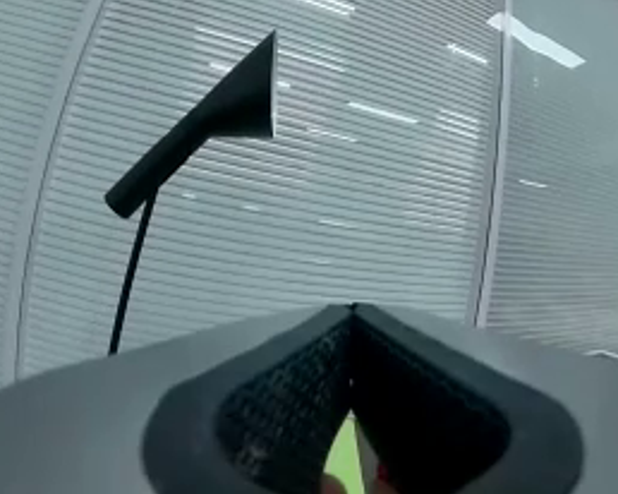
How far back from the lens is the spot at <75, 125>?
0.659 m.
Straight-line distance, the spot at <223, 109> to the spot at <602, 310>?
1.420 m.
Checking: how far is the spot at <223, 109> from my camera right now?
0.424 m.
